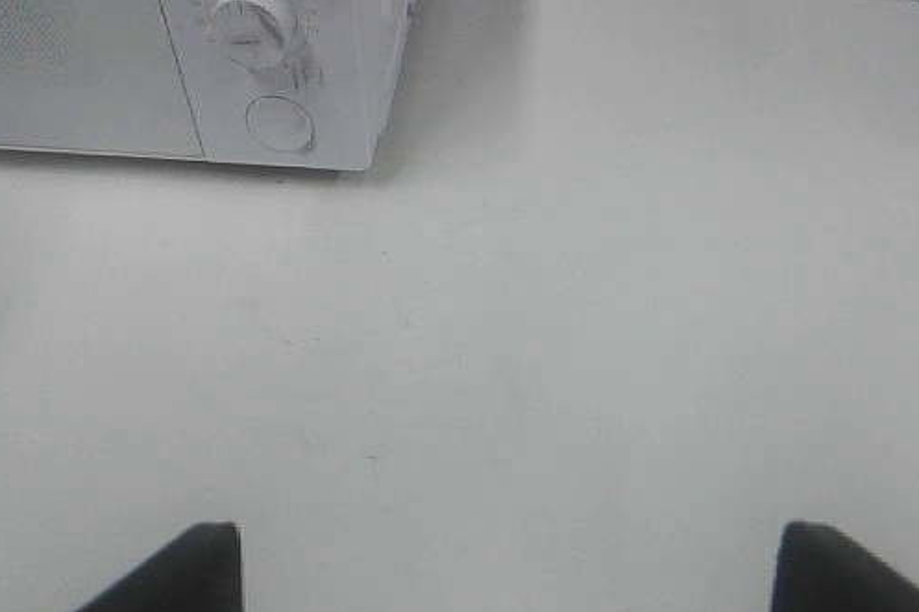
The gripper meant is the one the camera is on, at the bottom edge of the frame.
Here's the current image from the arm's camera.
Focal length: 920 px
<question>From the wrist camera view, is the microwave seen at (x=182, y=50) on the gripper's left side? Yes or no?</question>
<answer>Yes.</answer>
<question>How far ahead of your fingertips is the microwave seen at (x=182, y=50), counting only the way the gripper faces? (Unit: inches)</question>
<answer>15.3 inches.</answer>
